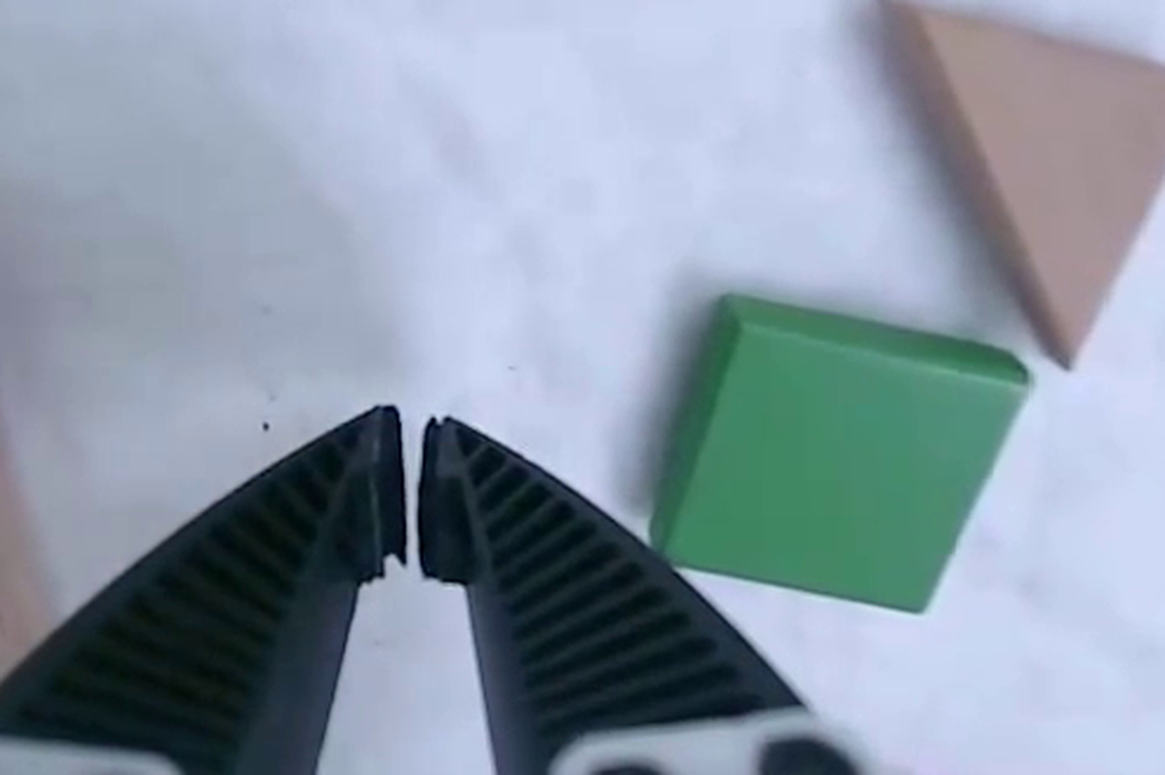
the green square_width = 3.7 cm
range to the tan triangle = 11.4 cm
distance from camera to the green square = 12.6 cm
